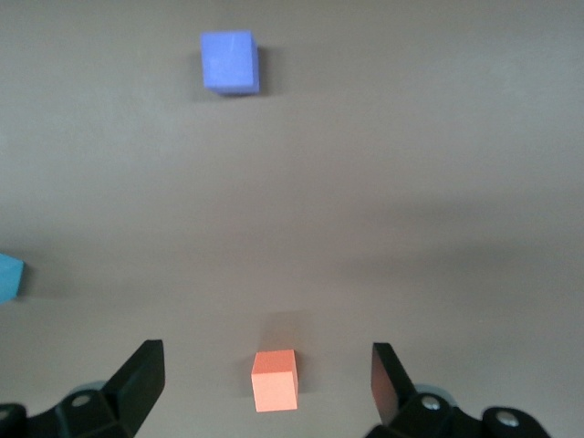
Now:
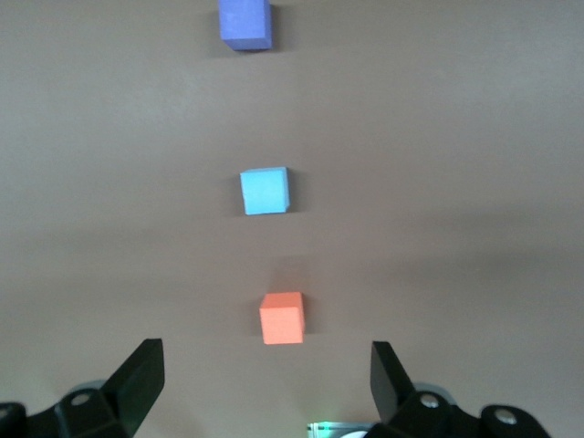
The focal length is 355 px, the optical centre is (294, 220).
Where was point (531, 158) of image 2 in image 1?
[534, 206]
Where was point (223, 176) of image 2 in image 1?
[207, 228]
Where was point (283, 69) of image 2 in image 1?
[272, 115]
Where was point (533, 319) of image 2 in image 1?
[539, 371]
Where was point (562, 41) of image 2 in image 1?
[562, 88]
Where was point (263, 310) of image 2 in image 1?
[254, 376]
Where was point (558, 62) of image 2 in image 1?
[559, 109]
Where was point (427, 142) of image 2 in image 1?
[426, 191]
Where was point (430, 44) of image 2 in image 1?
[428, 89]
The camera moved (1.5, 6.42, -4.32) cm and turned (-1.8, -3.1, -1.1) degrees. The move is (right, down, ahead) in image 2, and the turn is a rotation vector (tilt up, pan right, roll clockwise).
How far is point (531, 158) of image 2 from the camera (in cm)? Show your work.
Same point in image 1: (534, 206)
Lens distortion: small
With the camera's turn undone = (534, 206) rotated by (1.8, 3.1, 1.1) degrees = (564, 199)
Parallax in y = 199 - 158 = 41 px
Pixels from centre = 199 - 220 = -21 px
Depth = (focal length * move down - pixels from centre * move ahead) / parallax = (355 * 6.42 - (-21) * (-4.32)) / 41 = (2279.1 - 90.72) / 41 = 2188.38 / 41 = 53.4 cm
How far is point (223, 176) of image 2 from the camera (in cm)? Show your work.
Same point in image 1: (207, 228)
Lens distortion: small
With the camera's turn undone = (207, 228) rotated by (1.8, 3.1, 1.1) degrees = (227, 215)
Parallax in y = 215 - 176 = 39 px
Pixels from centre = 215 - 220 = -5 px
Depth = (focal length * move down - pixels from centre * move ahead) / parallax = (355 * 6.42 - (-5) * (-4.32)) / 39 = (2279.1 - 21.6) / 39 = 2257.5 / 39 = 57.9 cm
